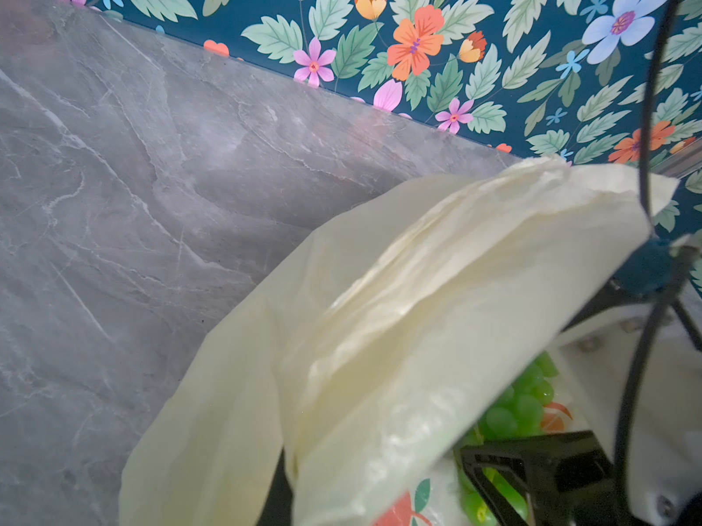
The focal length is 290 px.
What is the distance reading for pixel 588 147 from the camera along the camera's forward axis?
61.9 cm

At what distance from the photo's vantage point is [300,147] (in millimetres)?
332

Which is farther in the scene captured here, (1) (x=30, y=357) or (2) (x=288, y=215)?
(2) (x=288, y=215)

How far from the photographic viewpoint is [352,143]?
0.376 metres

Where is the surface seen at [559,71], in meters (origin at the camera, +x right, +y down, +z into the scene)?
(0.303, -0.265, 0.487)

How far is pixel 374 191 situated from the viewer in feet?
1.153

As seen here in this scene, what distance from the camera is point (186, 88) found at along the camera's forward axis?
0.297 metres

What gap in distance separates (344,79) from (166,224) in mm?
341

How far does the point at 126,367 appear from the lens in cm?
16.6

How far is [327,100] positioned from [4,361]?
397mm

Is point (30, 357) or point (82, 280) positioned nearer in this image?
point (30, 357)

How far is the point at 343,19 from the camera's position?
0.379 meters

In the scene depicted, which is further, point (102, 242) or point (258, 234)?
point (258, 234)

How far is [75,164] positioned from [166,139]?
0.076 meters

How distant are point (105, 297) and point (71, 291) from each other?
20 millimetres

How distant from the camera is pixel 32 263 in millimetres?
166

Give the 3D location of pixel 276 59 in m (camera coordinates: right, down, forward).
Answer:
(-0.106, -0.263, 0.399)
